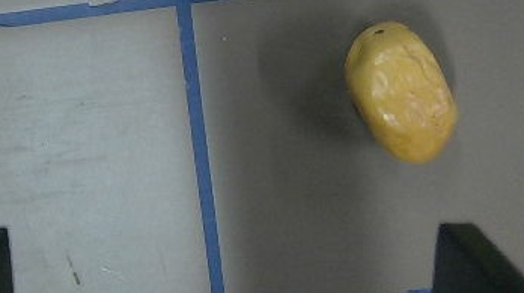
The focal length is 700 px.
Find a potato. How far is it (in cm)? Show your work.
Pixel: (399, 92)
Endpoints: (365, 31), (438, 153)
Size in the image = sqrt((438 - 365)^2 + (153 - 31)^2) = 142 px
Real size: about 8.9 cm
Depth = focal length * real size / size in the image = 700 * 8.9 / 142 = 43.9 cm
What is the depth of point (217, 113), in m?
0.483
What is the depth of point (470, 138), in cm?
48.0
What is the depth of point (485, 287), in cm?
11.7
